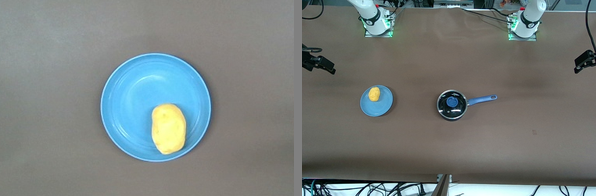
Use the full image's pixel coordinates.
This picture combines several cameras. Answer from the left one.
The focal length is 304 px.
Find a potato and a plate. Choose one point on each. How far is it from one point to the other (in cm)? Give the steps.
Potato: at (167, 129), depth ≈ 52.4 cm
Plate: at (133, 98), depth ≈ 56.2 cm
Offset in the image plane ≈ 8.5 cm
Depth offset = 56.2 − 52.4 = 3.8 cm
Straight-line distance = √(offset in the image plane² + depth offset²) = √(8.5² + 3.8²) = 9.3 cm
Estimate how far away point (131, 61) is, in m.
0.54
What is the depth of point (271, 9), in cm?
54.5
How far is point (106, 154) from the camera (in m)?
0.58
